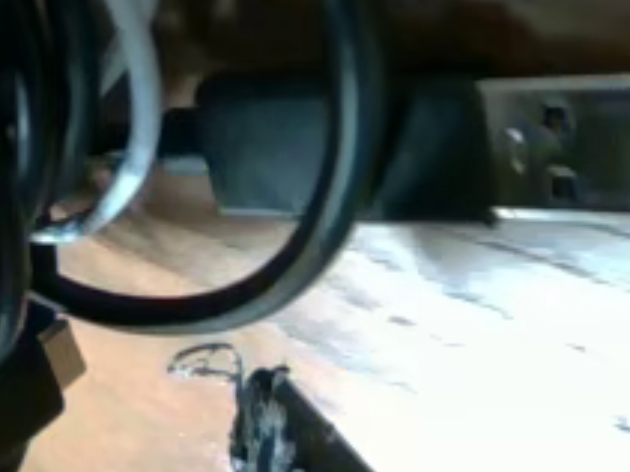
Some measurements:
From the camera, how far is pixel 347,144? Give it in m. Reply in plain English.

0.08 m.

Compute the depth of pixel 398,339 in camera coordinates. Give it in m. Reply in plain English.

Around 0.12 m.

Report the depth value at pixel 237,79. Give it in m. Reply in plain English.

It's 0.10 m away.

